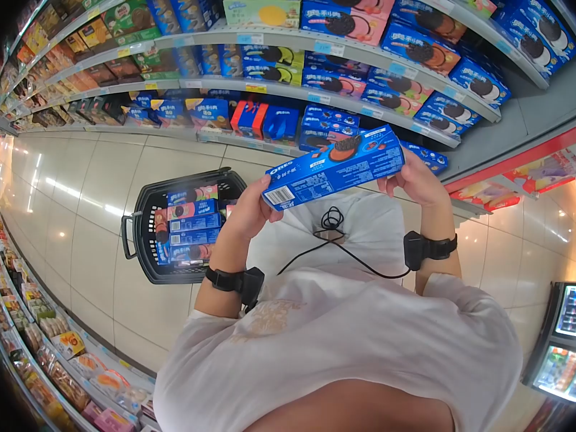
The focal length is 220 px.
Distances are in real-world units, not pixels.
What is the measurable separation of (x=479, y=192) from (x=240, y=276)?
4.049 ft

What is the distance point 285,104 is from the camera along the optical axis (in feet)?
2.998

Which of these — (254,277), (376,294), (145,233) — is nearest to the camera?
(376,294)

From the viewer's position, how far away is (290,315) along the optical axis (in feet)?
0.824

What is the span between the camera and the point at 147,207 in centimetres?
77.1

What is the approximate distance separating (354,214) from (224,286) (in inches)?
20.25

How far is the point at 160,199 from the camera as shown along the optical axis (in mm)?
855

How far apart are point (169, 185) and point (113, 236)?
91.8 centimetres

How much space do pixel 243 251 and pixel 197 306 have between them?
0.148 metres

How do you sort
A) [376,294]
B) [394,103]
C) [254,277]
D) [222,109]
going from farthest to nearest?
[222,109] > [394,103] > [254,277] > [376,294]

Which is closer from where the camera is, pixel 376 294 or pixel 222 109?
pixel 376 294

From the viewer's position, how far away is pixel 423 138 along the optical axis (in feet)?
3.494

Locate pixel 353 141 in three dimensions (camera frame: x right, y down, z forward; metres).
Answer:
(0.091, -0.104, 0.289)

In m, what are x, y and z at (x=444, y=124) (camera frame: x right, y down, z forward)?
(0.594, -0.349, 0.635)

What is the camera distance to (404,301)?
0.225m

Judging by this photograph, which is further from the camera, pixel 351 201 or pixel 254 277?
pixel 351 201

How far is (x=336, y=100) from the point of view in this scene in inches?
28.02

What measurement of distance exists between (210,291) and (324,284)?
0.201 meters

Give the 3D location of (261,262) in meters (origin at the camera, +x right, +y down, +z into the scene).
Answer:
(-0.069, 0.121, 0.565)

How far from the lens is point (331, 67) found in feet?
2.010

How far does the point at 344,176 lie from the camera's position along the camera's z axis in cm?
29.5

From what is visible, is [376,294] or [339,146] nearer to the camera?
[376,294]

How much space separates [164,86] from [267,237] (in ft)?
2.789
